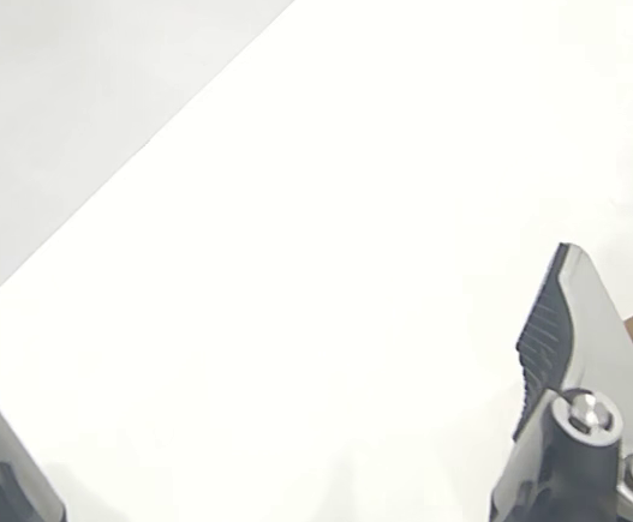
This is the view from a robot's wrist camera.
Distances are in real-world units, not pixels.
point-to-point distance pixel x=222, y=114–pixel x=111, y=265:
133 millimetres.
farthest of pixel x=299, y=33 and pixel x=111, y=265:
Pixel x=299, y=33.
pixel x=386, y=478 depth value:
291 millimetres.
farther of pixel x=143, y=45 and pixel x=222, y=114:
Pixel x=143, y=45.
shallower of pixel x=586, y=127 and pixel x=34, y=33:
Pixel x=586, y=127.
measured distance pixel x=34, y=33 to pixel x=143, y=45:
239 millimetres.
